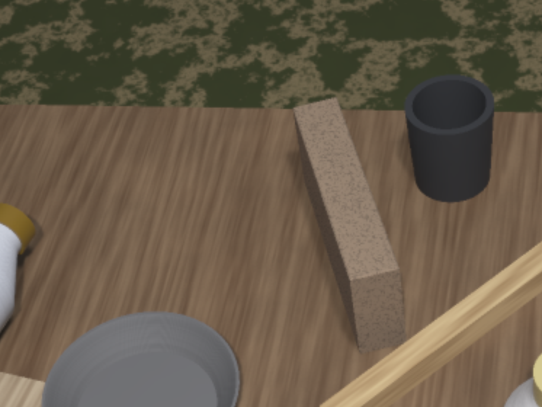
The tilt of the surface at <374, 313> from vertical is 0°.
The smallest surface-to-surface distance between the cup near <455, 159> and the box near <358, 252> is 1.3 inches.
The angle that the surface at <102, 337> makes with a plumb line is 37°.
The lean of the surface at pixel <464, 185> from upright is 3°.
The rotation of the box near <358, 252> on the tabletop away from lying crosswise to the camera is 78°.
